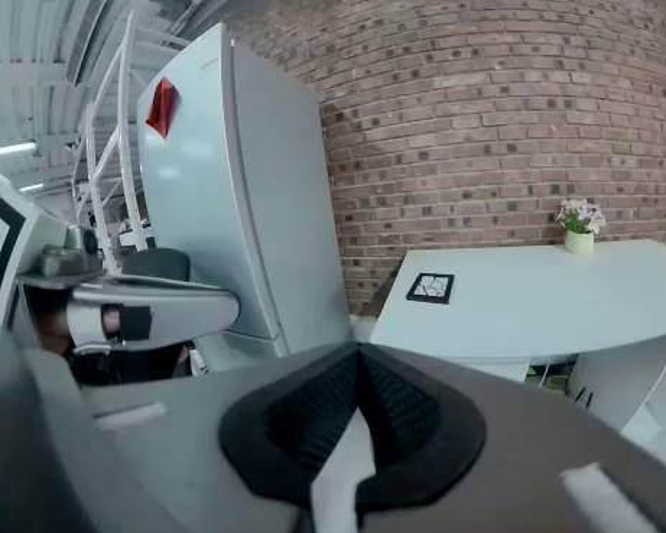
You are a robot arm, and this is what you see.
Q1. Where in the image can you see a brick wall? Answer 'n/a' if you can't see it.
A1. (503, 90)

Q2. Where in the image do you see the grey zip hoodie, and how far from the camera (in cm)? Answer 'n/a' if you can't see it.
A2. n/a

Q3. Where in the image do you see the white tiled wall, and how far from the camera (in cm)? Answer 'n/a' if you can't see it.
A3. n/a

